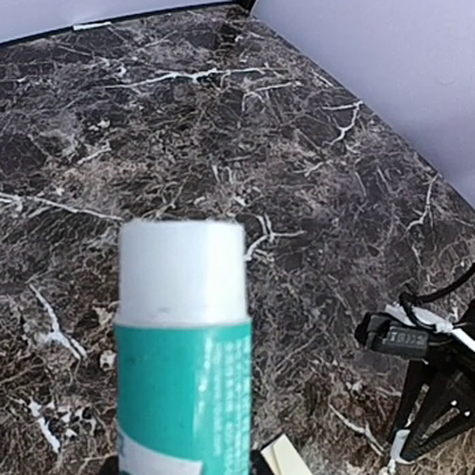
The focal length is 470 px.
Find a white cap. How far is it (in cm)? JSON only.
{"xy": [182, 268], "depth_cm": 7.3}
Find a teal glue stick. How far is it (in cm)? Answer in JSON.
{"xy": [182, 325], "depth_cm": 7.1}
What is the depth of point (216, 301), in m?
0.073
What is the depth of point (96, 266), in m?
0.381
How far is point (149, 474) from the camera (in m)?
0.069
